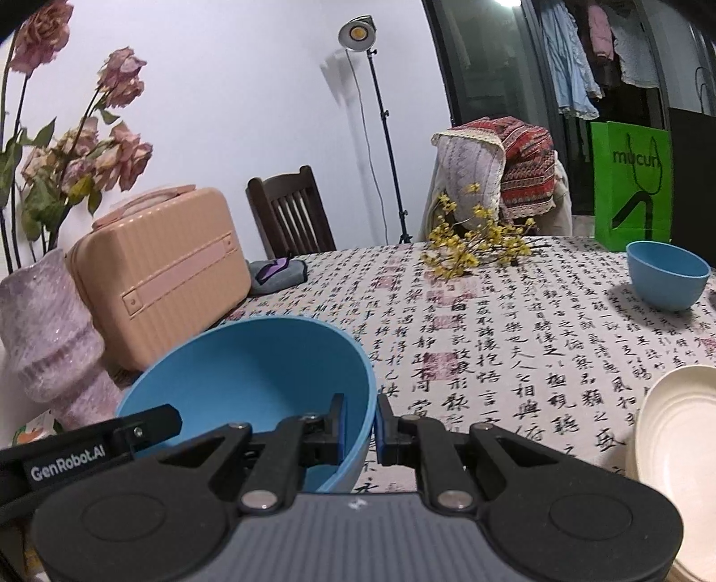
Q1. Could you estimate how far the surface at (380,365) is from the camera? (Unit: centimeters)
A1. 38.7 cm.

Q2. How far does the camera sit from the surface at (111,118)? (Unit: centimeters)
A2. 34.6 cm.

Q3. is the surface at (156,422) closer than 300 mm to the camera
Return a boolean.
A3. True

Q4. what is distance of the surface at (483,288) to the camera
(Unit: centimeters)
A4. 50.7 cm.

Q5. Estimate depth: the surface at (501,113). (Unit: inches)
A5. 65.8 in.

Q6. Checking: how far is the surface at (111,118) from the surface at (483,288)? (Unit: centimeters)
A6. 68.0 cm.

